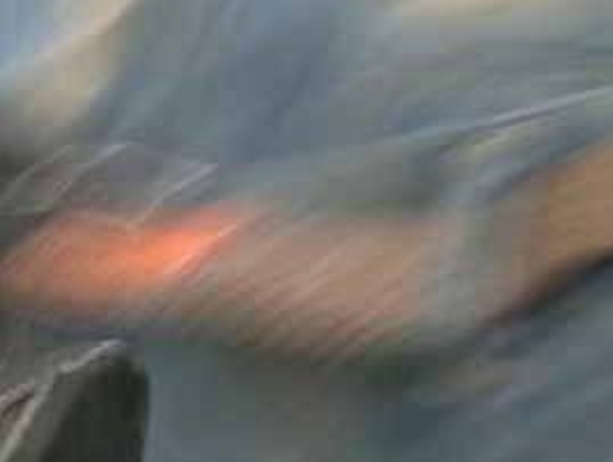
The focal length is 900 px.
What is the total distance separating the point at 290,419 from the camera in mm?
227

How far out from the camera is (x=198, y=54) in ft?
1.092

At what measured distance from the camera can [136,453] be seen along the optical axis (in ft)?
0.321

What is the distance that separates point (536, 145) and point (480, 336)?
0.044m

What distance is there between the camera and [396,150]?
23.4 cm

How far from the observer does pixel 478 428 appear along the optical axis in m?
0.182

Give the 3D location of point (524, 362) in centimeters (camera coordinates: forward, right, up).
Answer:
(17.7, 4.5, -2.6)

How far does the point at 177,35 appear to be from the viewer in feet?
1.151

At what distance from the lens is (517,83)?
0.211m

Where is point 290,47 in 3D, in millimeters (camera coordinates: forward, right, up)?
(292, -4, 59)

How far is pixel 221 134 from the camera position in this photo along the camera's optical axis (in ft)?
0.982

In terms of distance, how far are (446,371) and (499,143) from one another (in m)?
0.054

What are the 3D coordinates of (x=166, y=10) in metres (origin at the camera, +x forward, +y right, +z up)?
(0.368, -0.054, 0.087)

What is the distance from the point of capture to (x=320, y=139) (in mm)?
262
